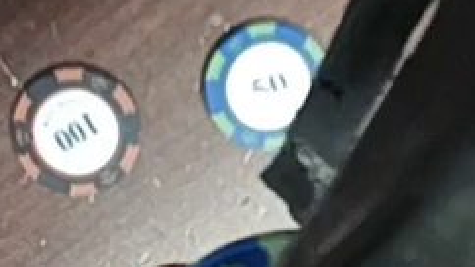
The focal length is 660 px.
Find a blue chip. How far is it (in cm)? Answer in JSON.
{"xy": [260, 69], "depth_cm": 20.3}
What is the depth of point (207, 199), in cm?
20.7
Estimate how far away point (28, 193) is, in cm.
19.4
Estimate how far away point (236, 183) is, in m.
0.208
